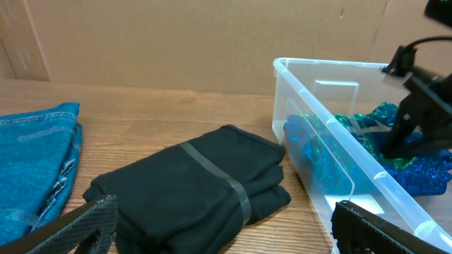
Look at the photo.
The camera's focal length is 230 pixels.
Suppose the container at (325, 87) gets bumped leftward in the photo. Does that move it toward the centre?
yes
Swinging the camera to the left, is the container at (325, 87) lost from view earlier or later than the middle of the current shot?
earlier
